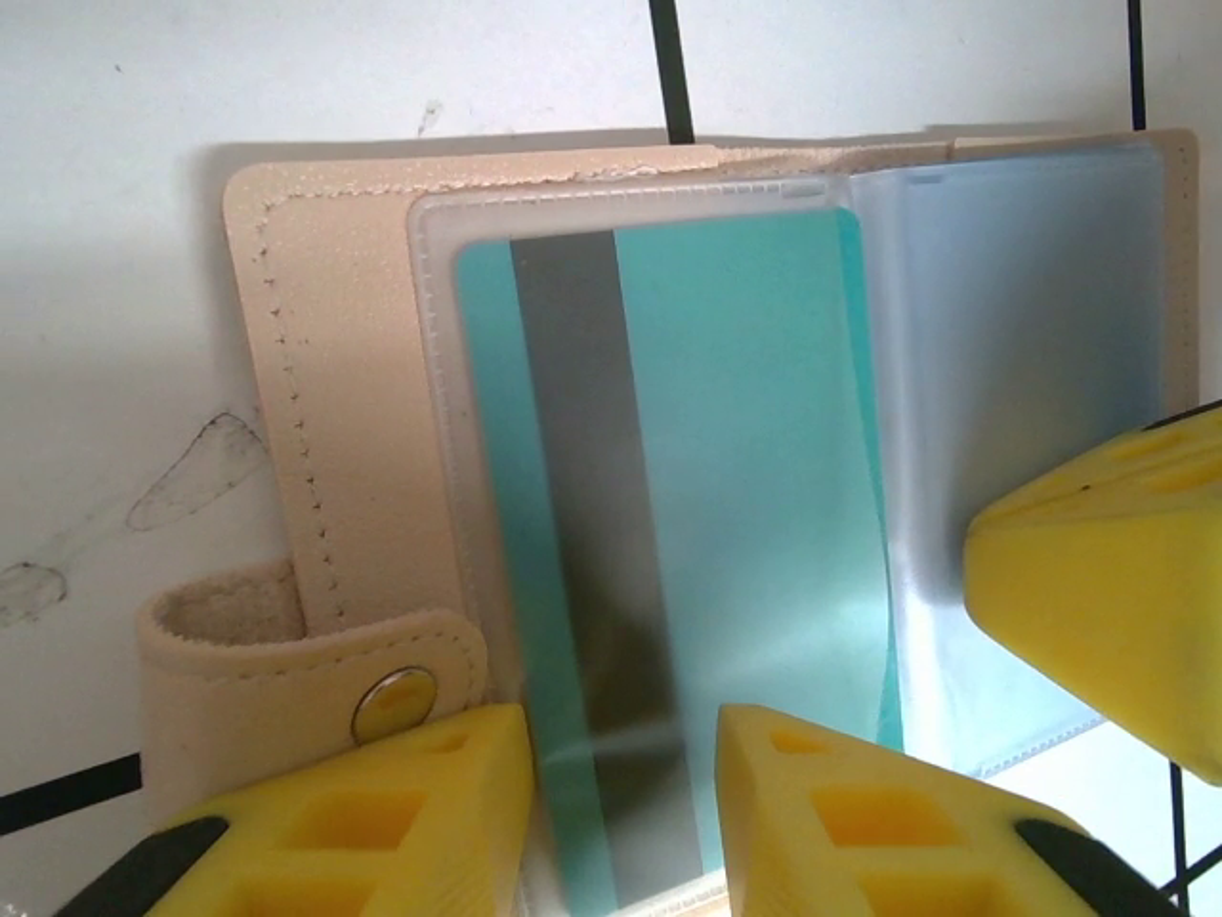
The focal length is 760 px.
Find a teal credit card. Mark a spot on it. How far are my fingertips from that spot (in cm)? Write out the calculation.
Where the fingertips would meet: pixel (618, 738), depth ≈ 9.4 cm
Teal credit card: pixel (673, 377), depth ≈ 9.4 cm
Ahead = object depth − fingertip depth = 9.4 − 9.4 = 0.0 cm
Right of the fingertips ≈ 0.7 cm
Down from the fingertips ≈ -4.5 cm
Distance = √(ahead² + right² + down²) = √(0.0² + 0.7² + (-4.5)²) = 4.6 cm
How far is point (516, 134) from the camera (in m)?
0.090
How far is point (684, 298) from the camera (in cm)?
9.4
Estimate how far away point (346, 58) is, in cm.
8.2
